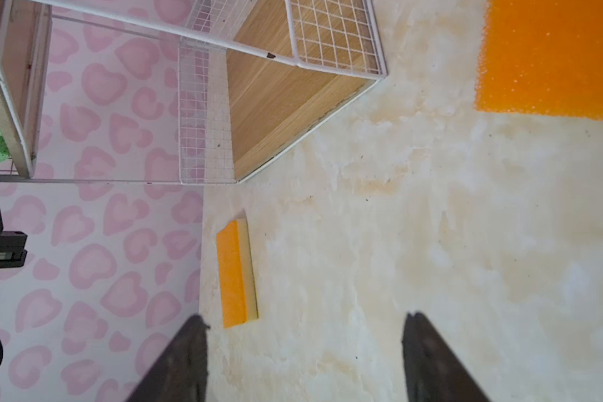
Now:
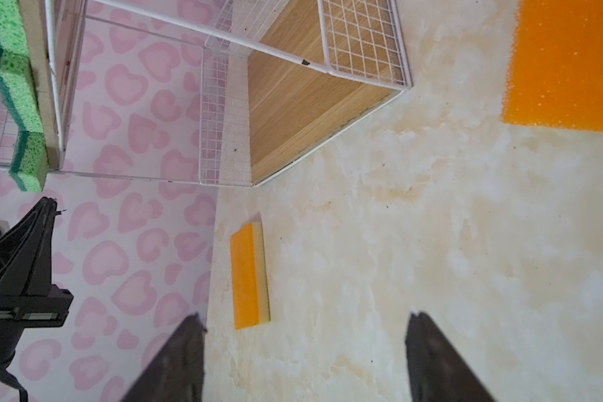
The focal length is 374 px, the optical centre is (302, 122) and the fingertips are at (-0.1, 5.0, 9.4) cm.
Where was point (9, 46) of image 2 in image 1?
out of view
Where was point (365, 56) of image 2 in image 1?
[337, 46]
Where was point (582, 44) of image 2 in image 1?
[554, 23]
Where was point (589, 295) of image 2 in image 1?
[568, 287]
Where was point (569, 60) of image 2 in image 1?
[541, 41]
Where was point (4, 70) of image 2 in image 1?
out of view
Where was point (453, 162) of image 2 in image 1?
[430, 152]
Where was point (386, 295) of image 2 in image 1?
[368, 291]
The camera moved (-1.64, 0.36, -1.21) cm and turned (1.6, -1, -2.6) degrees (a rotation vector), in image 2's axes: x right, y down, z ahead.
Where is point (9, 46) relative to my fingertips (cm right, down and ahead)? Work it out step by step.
In image 1: out of view, so can't triangulate
Estimated depth ~ 22.2 cm
Right of the camera ~ -17.4 cm
Down from the camera ~ -4.2 cm
From the fingertips = (right, down, depth) - fingertips = (-17.4, -4.2, 22.2) - (-0.1, 5.0, 9.4) = (-17.3, -9.2, 12.8) cm
Between the fingers? no
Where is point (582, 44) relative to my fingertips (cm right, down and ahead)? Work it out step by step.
In image 1: (554, 23)
Lens distortion: small
Without the rotation = (554, 23) rotated by (-1.6, 1, 2.6) degrees = (566, 45)
Parallax in x = 566 - 582 = -16 px
Pixels from centre = 566 - 302 = 264 px
Depth = (focal length * move right - pixels from centre * move ahead) / parallax = (374 * (-1.64) - 264 * (-1.21)) / (-16) = (-613.36 - (-319.44)) / (-16) = -293.92 / (-16) = 18.4 cm
Right of the camera ~ 13.8 cm
Down from the camera ~ -3.6 cm
From the fingertips = (right, down, depth) - fingertips = (13.8, -3.6, 18.4) - (-0.1, 5.0, 9.4) = (13.9, -8.6, 9.0) cm
Between the fingers? no
